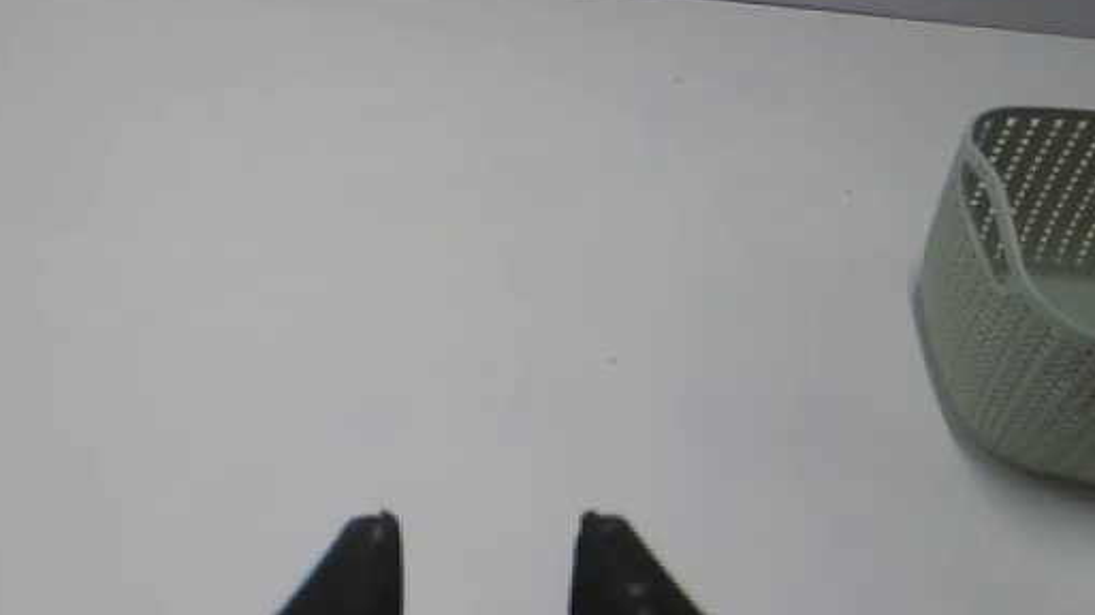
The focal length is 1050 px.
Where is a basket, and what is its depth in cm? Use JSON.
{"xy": [1008, 368], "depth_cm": 36.7}
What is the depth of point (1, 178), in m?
0.487
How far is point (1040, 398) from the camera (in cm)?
36.1
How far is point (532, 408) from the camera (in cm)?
40.9
